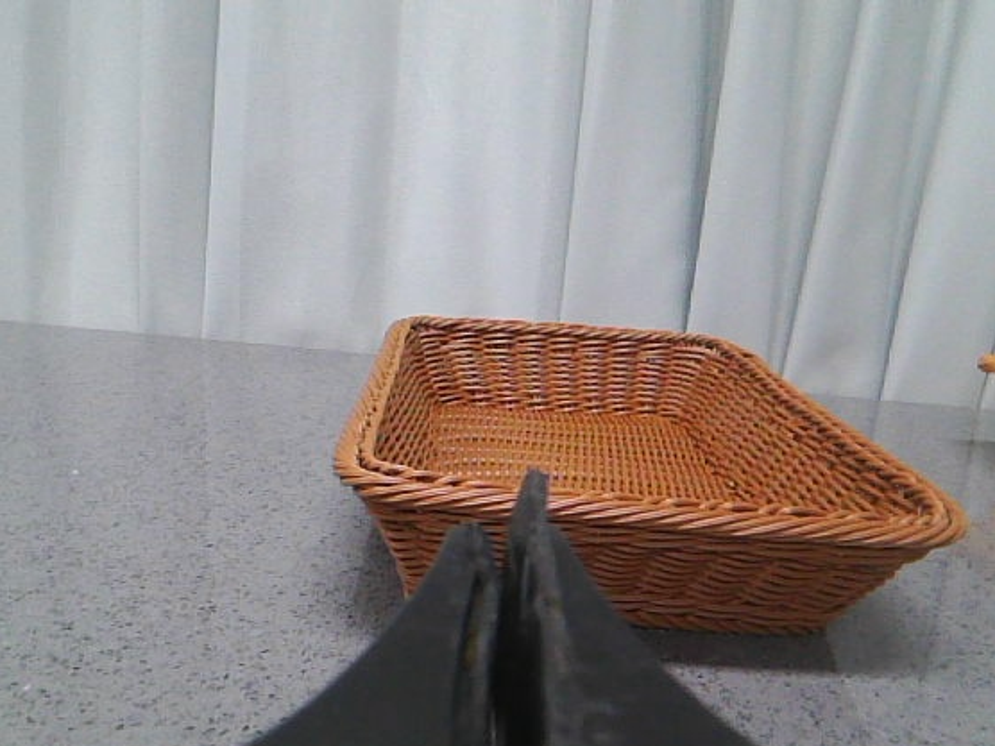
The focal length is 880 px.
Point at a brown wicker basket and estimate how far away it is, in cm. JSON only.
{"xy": [646, 466], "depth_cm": 51.9}
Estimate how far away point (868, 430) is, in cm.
70.5
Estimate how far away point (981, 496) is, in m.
0.563
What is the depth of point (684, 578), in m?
0.327
